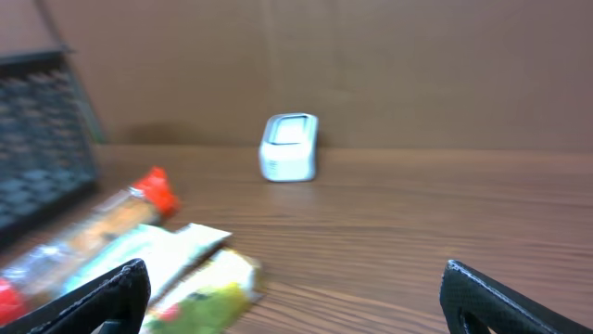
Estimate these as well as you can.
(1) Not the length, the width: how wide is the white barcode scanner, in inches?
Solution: approximately 4.0in
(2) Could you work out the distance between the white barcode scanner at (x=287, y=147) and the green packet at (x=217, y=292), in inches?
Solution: approximately 11.7in
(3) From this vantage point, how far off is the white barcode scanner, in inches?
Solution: approximately 21.1in
